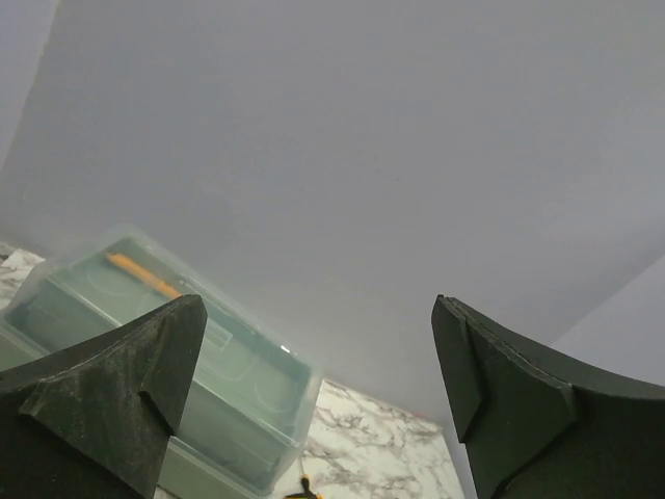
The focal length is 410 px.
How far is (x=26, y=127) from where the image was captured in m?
0.624

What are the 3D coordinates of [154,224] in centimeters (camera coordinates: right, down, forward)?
(-33.0, -5.6, 73.7)

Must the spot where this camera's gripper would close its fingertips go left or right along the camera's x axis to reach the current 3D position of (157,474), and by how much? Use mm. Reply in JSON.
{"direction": "left", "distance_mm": 44}

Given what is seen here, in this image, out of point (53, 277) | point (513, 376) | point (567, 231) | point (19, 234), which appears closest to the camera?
point (513, 376)

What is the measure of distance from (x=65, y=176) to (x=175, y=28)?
0.307 metres

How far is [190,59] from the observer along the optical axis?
60.3 centimetres

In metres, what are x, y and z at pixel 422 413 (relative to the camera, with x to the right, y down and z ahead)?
(0.241, 0.444, 1.136)

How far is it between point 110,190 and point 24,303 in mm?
261

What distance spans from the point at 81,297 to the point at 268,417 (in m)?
0.277

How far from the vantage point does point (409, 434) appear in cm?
105.1

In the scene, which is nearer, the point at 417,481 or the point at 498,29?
the point at 498,29

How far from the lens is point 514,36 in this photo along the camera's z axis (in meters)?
0.641

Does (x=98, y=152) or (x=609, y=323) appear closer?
(x=98, y=152)

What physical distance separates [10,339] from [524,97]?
84.0 centimetres

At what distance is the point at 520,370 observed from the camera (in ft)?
0.276

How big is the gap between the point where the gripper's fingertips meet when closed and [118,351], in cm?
7.1

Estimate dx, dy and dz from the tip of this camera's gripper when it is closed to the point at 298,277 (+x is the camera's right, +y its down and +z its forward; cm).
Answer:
(-7.0, 2.7, 68.7)

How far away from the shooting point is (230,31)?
590mm

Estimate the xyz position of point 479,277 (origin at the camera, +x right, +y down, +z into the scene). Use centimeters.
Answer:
(31.3, 4.9, 88.9)

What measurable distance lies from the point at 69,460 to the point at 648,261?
44.67 inches

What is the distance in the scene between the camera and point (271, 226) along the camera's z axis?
76.6 cm

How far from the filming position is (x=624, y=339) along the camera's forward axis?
90.8 centimetres

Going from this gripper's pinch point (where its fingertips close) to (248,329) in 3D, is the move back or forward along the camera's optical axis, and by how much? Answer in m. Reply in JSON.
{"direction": "forward", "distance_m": 0.486}

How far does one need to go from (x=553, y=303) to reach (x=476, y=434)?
97.1cm

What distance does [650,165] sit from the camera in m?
0.788

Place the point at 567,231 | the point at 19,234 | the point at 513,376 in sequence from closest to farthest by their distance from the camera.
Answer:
the point at 513,376, the point at 19,234, the point at 567,231

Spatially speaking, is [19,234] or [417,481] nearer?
[19,234]
